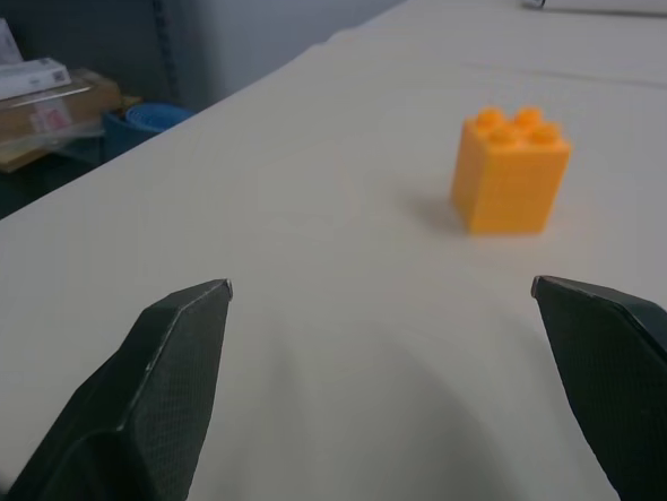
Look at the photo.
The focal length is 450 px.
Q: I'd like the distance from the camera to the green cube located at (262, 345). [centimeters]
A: I can't answer that: there isn't a green cube in the photo.
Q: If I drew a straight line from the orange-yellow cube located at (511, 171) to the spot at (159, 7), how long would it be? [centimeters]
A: Approximately 96.2 cm.
